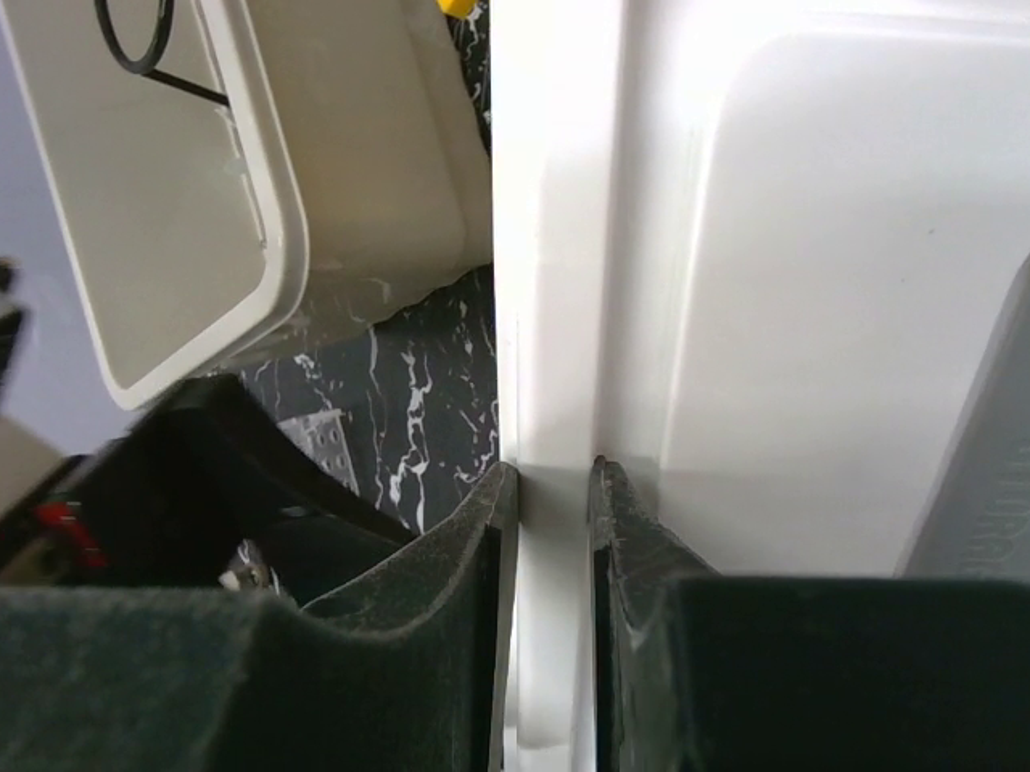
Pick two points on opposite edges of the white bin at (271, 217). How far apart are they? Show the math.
Actual span ≈ 22.9 cm
Opposite edges: (56, 206), (463, 90)
Span in the image = √((463 − 56)² + (206 − 90)²) = 423 px
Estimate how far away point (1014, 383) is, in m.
0.136
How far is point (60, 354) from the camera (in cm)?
65.7
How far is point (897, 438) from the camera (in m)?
0.143
